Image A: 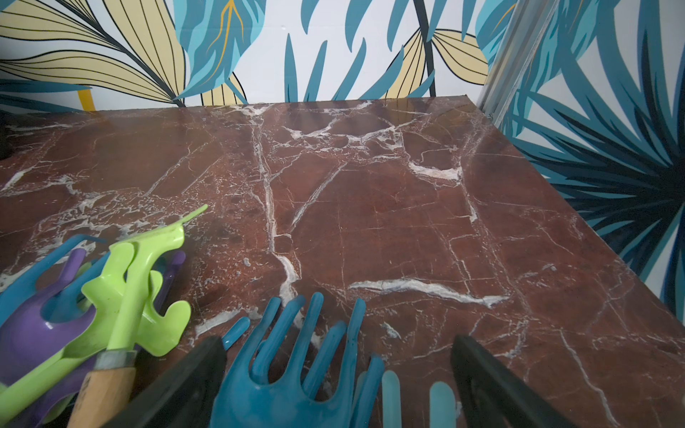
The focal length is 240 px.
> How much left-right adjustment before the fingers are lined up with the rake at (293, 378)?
Left 27 mm.
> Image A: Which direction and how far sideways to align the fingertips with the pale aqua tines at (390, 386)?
Right 34 mm.
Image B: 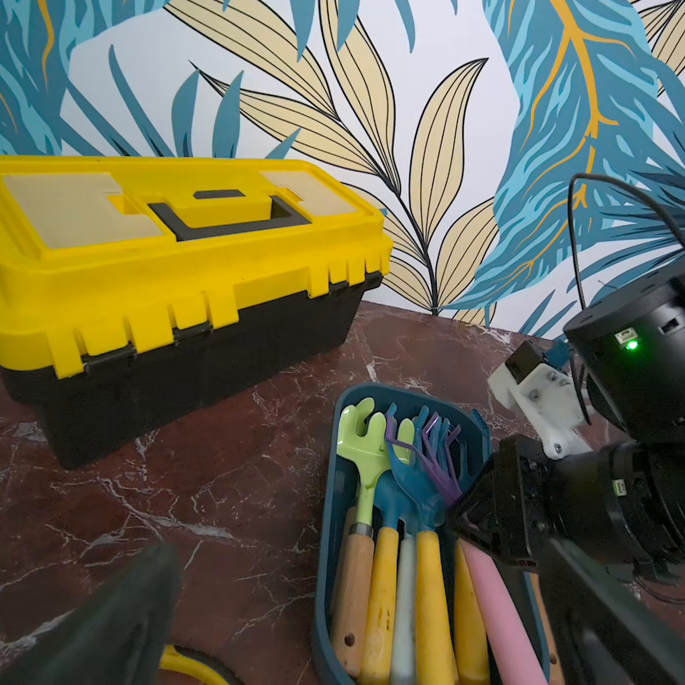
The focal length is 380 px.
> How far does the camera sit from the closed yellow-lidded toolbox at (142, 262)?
Approx. 243 mm.
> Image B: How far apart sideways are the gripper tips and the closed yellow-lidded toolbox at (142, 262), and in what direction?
Left 137 mm.
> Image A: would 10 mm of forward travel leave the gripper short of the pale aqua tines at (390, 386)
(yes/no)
Yes.
